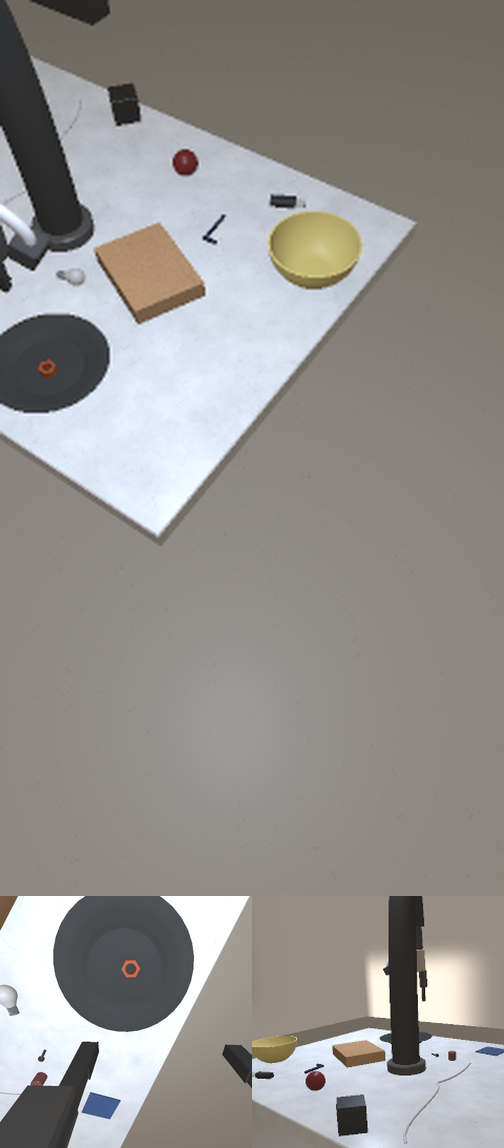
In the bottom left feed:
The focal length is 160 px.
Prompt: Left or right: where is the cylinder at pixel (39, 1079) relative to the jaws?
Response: Left.

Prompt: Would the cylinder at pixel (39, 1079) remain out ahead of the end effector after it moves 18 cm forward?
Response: Nope.

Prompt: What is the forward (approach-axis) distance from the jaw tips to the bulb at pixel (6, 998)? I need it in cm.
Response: Approx. 8.7 cm.

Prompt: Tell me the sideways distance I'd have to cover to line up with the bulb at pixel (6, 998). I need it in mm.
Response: Left: 173 mm.

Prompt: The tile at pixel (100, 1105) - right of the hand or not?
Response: Nope.

